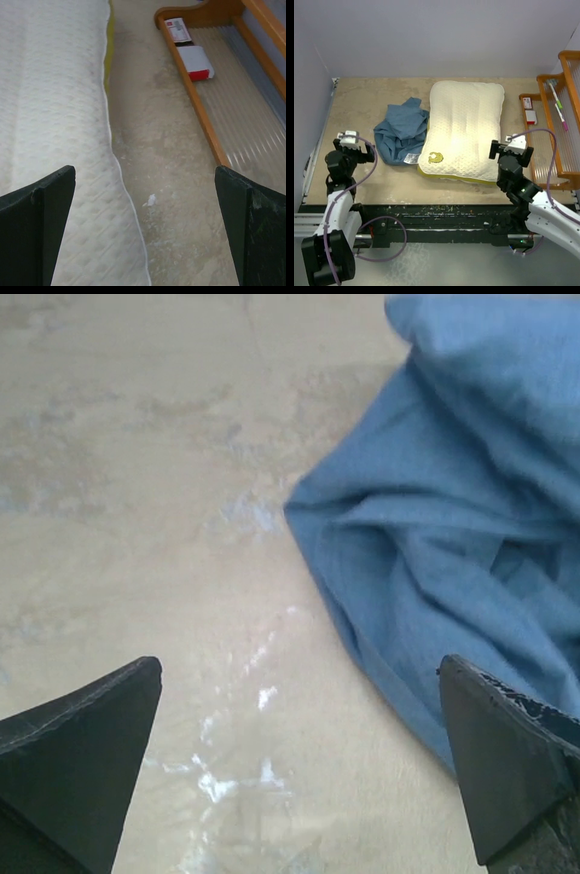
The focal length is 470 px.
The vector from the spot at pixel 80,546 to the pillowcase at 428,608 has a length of 21.2 centimeters.
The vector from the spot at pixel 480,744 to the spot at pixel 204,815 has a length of 15.9 centimeters.
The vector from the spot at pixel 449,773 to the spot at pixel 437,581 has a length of 9.5 centimeters.
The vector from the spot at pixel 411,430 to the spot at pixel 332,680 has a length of 14.5 centimeters.
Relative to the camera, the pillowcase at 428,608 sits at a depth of 23.0 centimeters.
